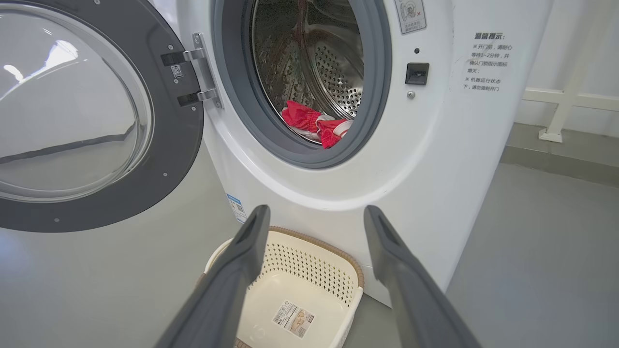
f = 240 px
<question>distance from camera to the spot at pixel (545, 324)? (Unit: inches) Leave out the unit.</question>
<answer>15.5</answer>
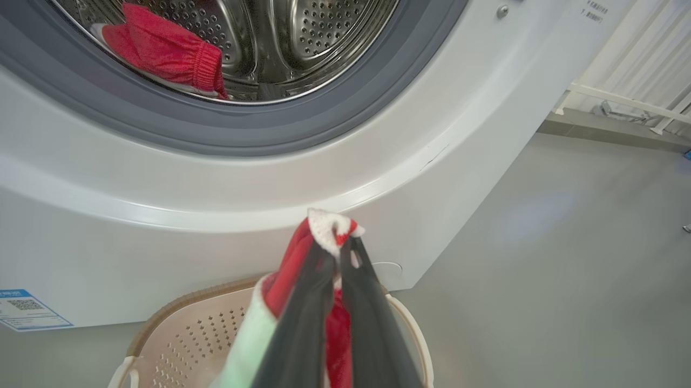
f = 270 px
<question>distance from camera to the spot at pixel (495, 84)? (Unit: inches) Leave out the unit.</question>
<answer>8.4</answer>
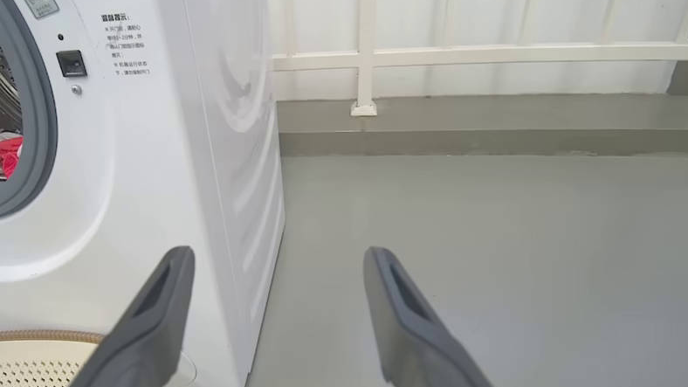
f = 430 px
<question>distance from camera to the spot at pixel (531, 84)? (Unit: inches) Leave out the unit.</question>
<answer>46.6</answer>
